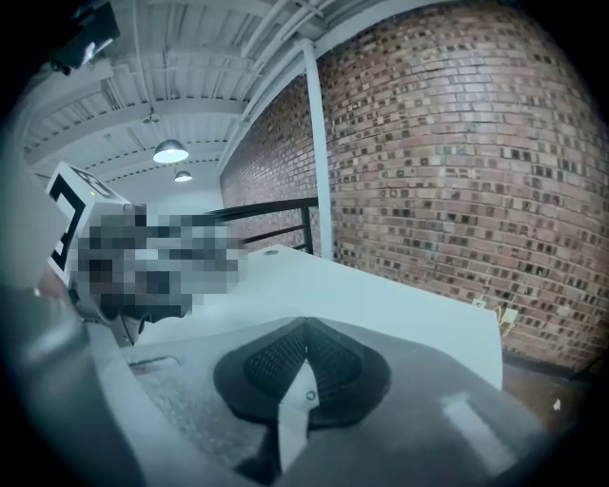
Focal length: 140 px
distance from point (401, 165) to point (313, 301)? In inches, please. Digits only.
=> 36
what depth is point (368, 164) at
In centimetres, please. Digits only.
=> 86
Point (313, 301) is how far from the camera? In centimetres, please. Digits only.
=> 31
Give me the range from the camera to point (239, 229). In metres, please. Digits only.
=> 3.65
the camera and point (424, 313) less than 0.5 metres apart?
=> Yes.
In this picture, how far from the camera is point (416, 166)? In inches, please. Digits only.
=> 25
